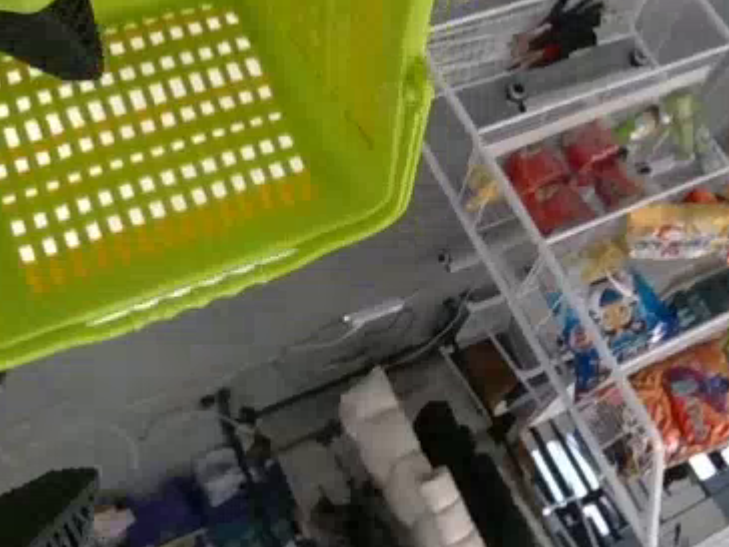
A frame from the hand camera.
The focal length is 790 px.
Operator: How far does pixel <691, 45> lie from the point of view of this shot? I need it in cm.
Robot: 244.7
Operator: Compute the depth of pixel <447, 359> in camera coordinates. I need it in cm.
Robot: 411.8
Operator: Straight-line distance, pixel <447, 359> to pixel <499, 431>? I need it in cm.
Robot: 47.7
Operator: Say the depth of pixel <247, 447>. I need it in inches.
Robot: 143.2
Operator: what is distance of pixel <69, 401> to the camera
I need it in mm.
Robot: 2826
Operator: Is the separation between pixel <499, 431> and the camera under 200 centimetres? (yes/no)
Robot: no
